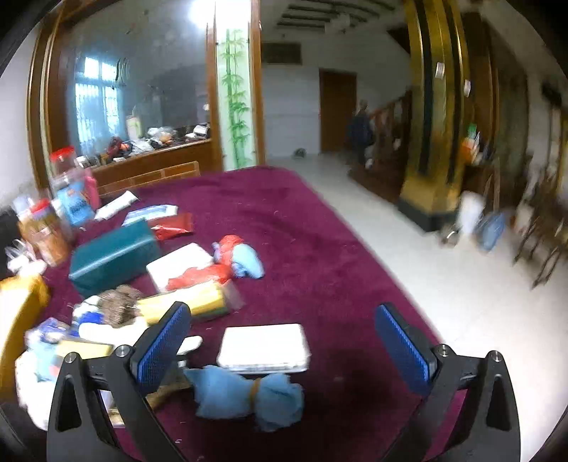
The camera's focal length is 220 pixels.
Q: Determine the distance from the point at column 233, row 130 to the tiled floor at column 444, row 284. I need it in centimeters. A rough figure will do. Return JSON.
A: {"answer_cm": 168}
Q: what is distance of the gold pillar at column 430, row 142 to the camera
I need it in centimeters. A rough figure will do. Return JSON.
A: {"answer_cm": 145}
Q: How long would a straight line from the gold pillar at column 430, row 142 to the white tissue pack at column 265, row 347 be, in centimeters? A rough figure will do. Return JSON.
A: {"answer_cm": 205}
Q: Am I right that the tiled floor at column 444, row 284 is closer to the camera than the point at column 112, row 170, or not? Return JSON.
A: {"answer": false}
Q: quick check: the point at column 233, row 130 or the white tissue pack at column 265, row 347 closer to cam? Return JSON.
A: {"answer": "white tissue pack at column 265, row 347"}
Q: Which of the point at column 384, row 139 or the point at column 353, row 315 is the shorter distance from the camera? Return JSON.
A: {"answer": "point at column 353, row 315"}
